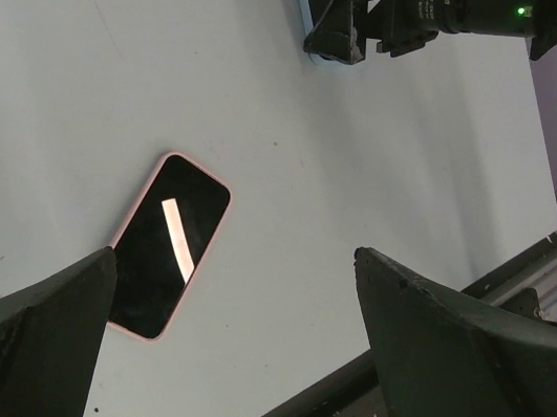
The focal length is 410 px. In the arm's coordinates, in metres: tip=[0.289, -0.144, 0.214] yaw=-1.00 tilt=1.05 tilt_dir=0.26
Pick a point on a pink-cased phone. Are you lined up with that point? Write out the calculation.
Pink-cased phone: pixel (166, 156)
Spot straight below the gripper: (116, 251)
Error right in the image ≈ 0.040 m
Error up in the image ≈ 0.081 m
Image right, in the arm's axes = (cos(yaw), sin(yaw)) = (cos(-1.00), sin(-1.00)) = (0.540, -0.841)
Image up, in the arm's axes = (-sin(yaw), cos(yaw)) = (0.841, 0.540)
Move = error right · image right + error up · image up = 0.040 · (0.540, -0.841) + 0.081 · (0.841, 0.540) = (0.090, 0.010) m
Target = tip + move = (0.289, -0.144) + (0.090, 0.010) = (0.379, -0.134) m
Distance to move = √(0.090² + 0.010²) = 0.091 m
Lined up (within 0.02 m)? 0.091 ≥ 0.02, so no
